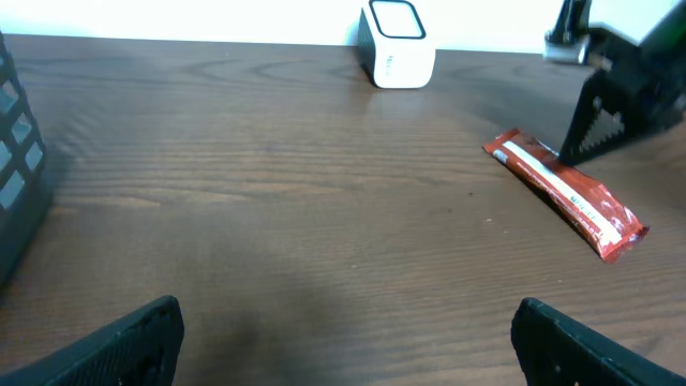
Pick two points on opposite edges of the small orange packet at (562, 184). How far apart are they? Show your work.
True span ≈ 17.2 cm
Edges: (506, 132), (630, 247)
Apparent span = √((630 - 506)² + (247 - 132)²) = 169 px
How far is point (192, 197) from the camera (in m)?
0.300
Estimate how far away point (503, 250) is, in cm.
30.5
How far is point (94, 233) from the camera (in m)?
0.261
